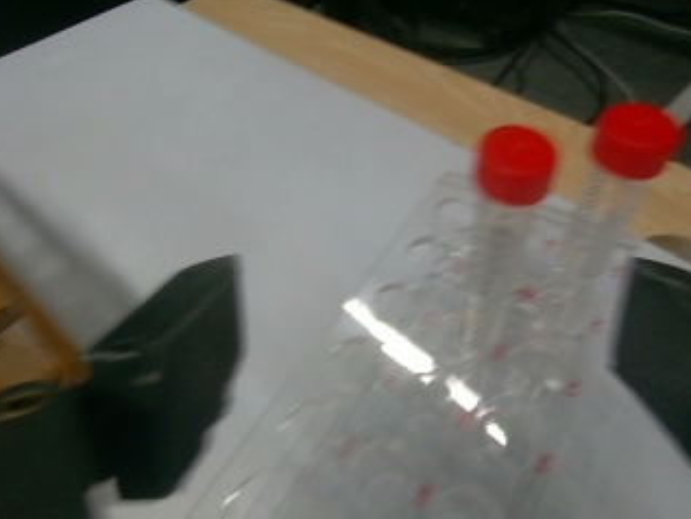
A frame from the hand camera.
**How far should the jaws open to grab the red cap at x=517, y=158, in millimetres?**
18

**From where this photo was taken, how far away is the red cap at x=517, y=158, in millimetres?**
117

